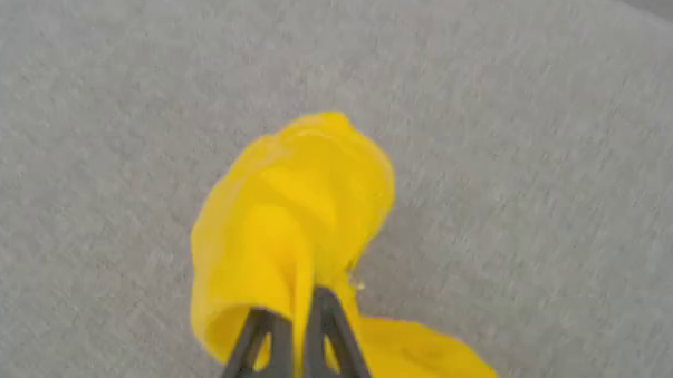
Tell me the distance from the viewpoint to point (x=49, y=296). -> 7.6 in
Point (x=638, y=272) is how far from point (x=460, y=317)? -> 2.3 in
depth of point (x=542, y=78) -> 8.7 in
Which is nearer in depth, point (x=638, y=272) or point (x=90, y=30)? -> point (x=638, y=272)
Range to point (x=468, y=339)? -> 6.9 in
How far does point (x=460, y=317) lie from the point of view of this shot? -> 7.1 in
